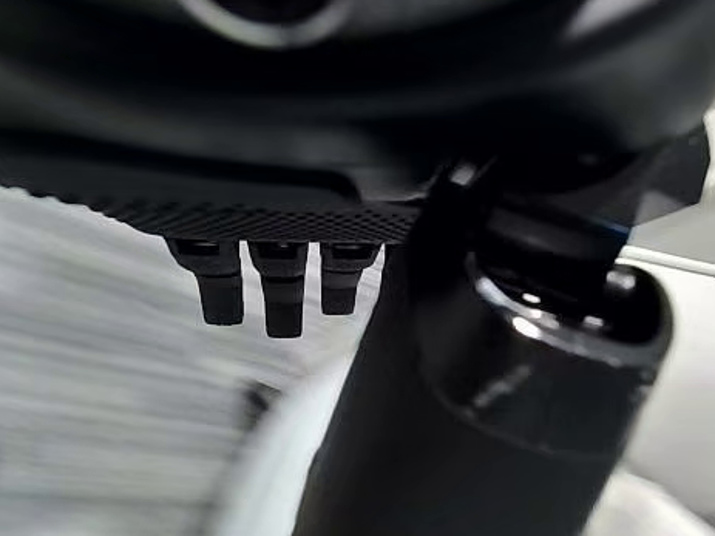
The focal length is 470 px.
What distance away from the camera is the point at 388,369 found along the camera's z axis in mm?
71

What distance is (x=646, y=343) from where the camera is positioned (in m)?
0.061

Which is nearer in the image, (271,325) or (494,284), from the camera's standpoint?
(494,284)

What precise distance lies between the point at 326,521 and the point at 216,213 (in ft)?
0.204

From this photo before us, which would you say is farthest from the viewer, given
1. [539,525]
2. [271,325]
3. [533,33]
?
[271,325]

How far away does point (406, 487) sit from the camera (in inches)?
3.02

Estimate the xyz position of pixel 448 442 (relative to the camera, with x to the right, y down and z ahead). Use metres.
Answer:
(0.013, 0.026, 0.068)

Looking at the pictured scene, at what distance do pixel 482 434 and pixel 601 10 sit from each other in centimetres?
5.2

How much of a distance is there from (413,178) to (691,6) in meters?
0.034

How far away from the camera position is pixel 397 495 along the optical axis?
0.256ft

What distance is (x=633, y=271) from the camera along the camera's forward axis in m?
0.069

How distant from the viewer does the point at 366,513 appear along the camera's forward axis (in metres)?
0.082

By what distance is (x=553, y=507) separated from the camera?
0.234ft

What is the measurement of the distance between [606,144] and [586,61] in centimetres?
1.4

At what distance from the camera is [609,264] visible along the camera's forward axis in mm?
66

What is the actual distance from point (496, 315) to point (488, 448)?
0.070 feet

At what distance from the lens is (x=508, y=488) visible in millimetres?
70

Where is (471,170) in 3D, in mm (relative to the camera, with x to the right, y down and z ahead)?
(15, -13, 65)

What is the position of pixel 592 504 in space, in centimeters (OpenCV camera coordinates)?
(3.7, 3.7, 7.3)

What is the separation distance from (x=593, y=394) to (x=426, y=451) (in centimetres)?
2.6

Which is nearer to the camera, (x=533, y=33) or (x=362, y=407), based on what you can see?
(x=533, y=33)

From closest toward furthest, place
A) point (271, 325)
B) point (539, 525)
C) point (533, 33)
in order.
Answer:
point (533, 33)
point (539, 525)
point (271, 325)

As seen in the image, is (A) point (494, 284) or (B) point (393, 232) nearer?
(A) point (494, 284)
